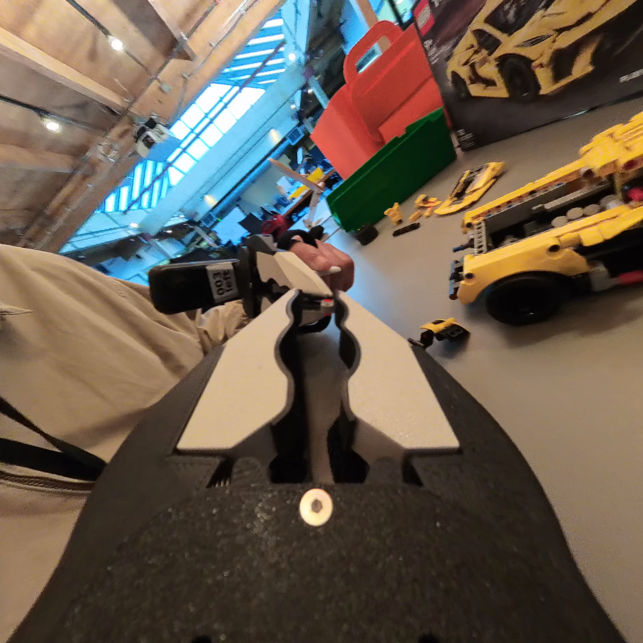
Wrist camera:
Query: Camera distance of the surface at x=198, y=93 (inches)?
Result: 170.7 in
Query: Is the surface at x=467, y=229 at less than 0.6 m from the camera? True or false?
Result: True
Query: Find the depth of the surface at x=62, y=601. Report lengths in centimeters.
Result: 4.2 cm
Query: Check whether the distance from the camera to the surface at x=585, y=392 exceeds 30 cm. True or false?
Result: False
